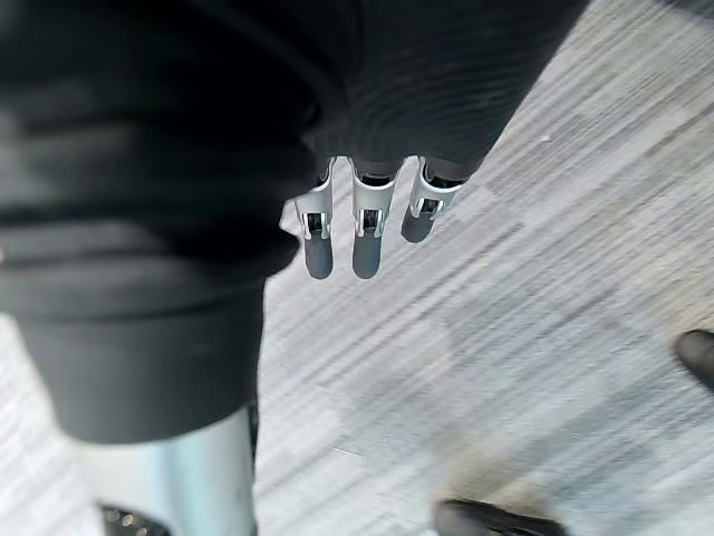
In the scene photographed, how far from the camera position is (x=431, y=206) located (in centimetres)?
13.6

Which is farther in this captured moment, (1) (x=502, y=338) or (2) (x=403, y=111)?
(1) (x=502, y=338)

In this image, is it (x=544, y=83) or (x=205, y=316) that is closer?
(x=205, y=316)

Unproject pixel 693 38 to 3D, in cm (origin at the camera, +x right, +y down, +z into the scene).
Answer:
(53.9, -37.4, 50.6)

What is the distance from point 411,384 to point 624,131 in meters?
0.517

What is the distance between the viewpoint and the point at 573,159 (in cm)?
53.8

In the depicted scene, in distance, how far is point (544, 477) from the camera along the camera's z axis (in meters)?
0.469

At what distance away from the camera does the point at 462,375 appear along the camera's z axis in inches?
21.02

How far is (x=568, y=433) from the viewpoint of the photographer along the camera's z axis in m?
0.469

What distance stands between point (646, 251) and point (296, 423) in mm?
622

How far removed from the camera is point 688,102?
49.3 centimetres

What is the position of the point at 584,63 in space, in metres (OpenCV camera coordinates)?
(0.395, -0.360, 0.563)

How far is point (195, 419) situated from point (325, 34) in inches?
2.18

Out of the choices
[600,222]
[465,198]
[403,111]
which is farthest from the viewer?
[465,198]

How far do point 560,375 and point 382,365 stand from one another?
26.7cm

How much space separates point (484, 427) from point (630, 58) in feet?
2.067

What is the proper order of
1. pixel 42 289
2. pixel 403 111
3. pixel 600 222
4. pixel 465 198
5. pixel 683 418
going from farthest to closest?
pixel 465 198 → pixel 600 222 → pixel 683 418 → pixel 403 111 → pixel 42 289

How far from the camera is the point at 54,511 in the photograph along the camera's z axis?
2.730 ft

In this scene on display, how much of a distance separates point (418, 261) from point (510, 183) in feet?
0.648

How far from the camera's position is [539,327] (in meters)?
0.509

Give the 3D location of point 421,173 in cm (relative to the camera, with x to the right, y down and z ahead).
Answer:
(2.5, -3.6, 11.5)

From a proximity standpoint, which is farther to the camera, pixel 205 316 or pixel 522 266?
pixel 522 266

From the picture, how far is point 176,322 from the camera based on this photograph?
0.045 meters
